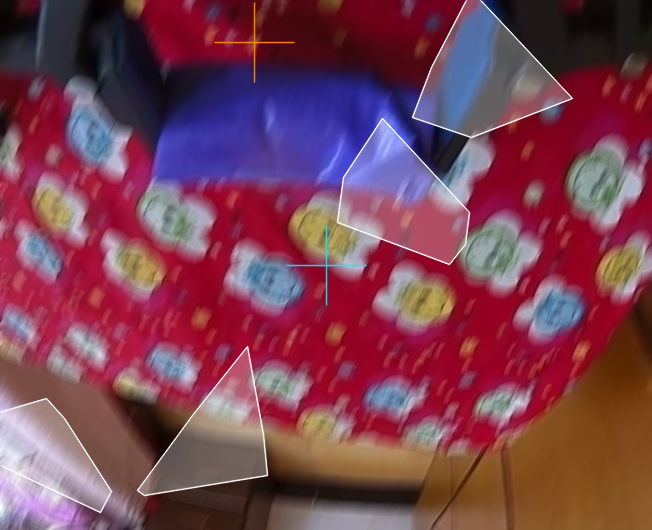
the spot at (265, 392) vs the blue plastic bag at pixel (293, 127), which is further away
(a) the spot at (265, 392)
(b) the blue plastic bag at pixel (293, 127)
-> a
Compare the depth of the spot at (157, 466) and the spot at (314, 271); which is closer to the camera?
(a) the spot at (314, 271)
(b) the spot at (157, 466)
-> a
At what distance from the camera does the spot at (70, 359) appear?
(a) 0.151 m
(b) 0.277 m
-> b
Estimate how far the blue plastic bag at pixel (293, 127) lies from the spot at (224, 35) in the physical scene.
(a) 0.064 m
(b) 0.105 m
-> a
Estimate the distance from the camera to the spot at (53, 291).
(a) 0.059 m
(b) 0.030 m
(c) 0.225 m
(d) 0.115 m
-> c
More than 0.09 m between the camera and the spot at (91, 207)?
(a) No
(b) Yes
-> b
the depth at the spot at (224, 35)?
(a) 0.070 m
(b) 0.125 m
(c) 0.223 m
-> b
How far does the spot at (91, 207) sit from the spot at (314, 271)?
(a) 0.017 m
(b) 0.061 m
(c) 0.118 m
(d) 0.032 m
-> c
